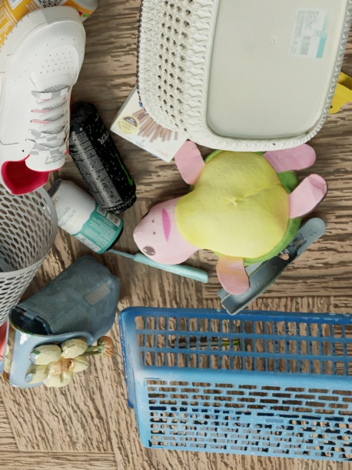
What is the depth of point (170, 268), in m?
0.927
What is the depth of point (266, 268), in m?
0.824
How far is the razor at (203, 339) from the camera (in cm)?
99.7
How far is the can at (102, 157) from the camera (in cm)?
83.5
